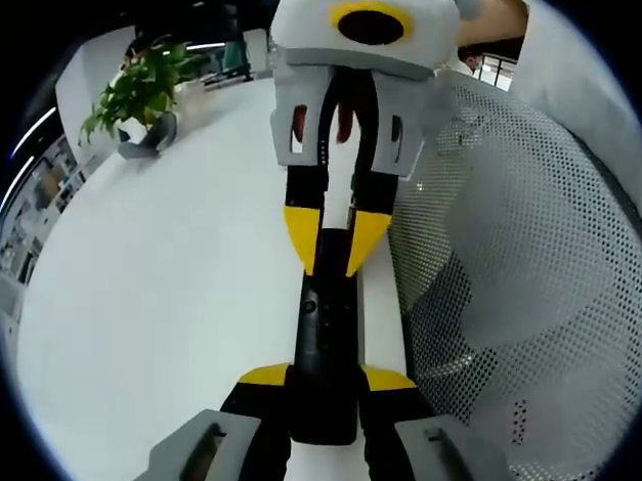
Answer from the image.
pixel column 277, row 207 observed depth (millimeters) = 220
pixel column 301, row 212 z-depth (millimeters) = 130
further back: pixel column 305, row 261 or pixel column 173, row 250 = pixel column 173, row 250
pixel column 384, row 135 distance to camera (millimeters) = 110
